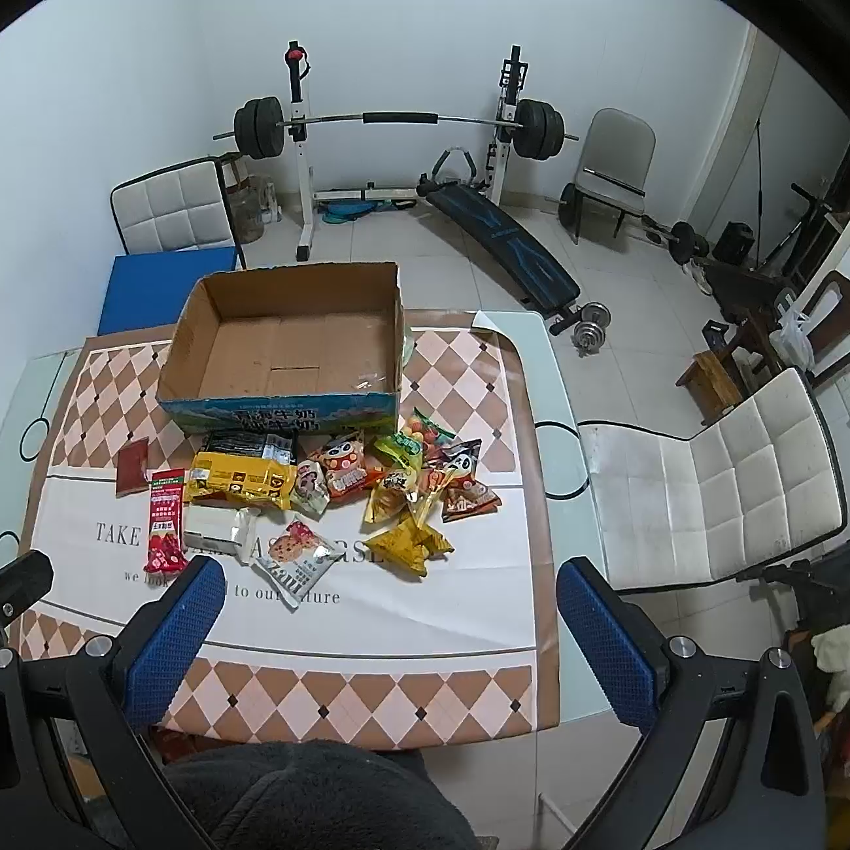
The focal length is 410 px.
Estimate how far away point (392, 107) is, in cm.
140.6
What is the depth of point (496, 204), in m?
1.688
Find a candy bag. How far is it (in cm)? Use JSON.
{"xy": [299, 556], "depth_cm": 44.1}
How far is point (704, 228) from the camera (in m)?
1.719
